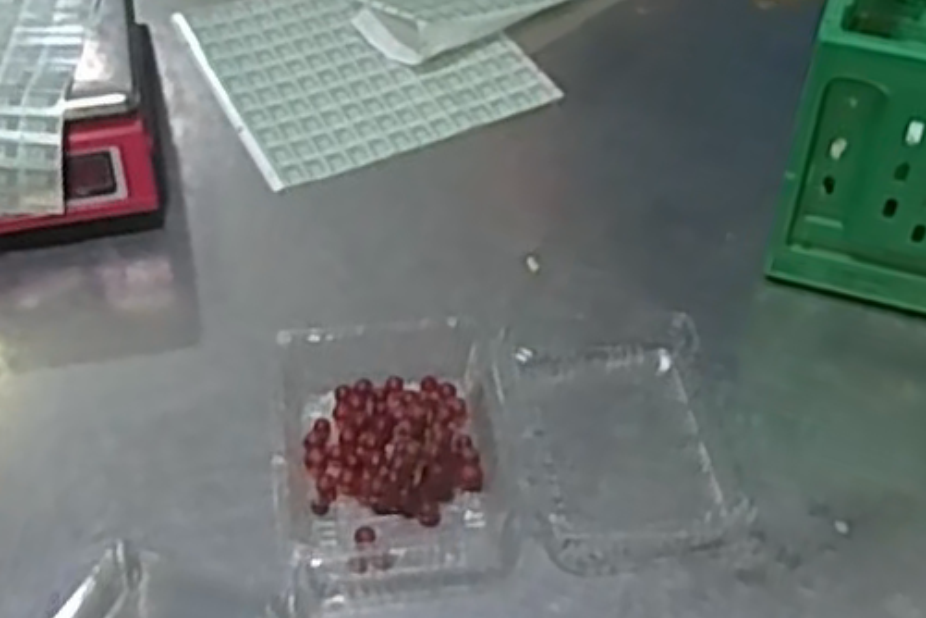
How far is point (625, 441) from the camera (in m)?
0.815
